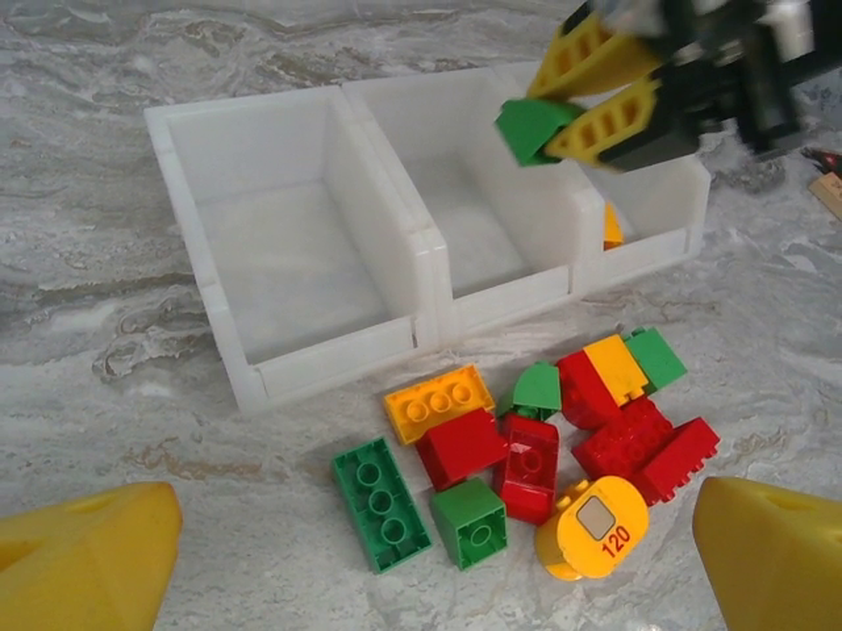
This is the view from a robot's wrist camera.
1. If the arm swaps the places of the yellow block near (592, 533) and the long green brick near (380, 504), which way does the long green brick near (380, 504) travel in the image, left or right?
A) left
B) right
B
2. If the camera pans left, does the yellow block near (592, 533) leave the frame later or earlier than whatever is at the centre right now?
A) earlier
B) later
A
